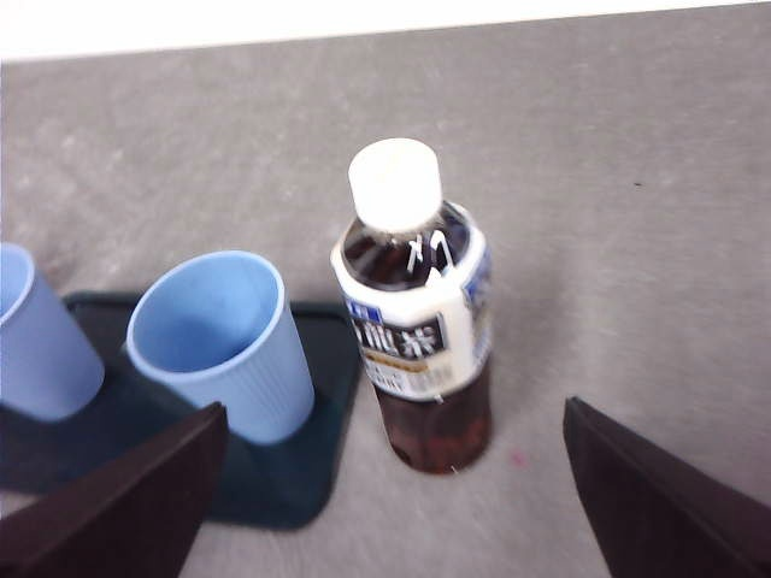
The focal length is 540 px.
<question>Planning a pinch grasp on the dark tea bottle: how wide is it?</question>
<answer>5.7 cm</answer>
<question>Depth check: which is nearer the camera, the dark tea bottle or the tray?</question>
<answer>the dark tea bottle</answer>
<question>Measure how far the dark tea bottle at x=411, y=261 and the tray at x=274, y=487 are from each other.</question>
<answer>19.9 cm</answer>
